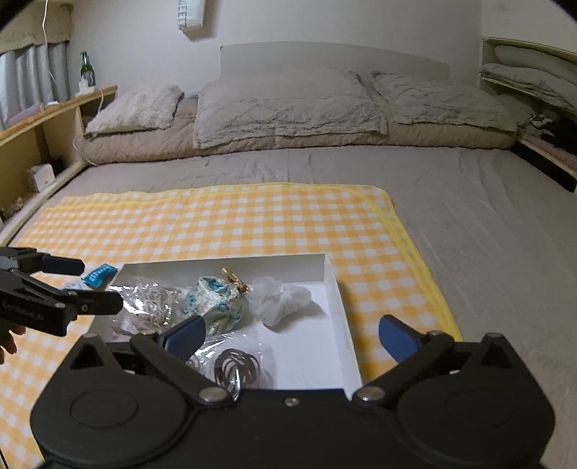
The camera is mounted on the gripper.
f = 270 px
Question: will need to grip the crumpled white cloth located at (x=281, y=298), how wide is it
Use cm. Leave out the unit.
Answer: 6.8

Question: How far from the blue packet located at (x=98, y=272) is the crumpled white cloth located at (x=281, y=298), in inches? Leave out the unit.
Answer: 13.7

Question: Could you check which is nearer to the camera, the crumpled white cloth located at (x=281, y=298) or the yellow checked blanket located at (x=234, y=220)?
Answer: crumpled white cloth

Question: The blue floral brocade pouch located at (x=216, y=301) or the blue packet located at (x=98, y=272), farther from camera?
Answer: blue packet

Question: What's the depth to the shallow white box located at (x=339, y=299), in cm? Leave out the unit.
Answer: 30.7

